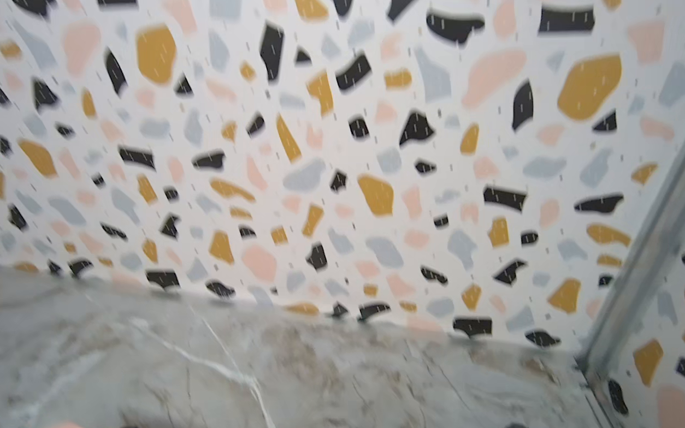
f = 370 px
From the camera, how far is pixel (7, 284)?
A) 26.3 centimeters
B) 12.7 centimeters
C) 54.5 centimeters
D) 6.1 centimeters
C) 54.5 centimeters
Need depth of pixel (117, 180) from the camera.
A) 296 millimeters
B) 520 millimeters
B) 520 millimeters
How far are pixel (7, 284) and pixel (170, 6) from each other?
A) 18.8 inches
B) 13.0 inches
A) 18.8 inches
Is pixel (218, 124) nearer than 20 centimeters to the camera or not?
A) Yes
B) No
B) No
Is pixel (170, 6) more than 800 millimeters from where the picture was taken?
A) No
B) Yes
A) No
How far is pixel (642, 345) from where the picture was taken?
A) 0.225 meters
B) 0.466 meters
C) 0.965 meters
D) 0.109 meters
B) 0.466 meters
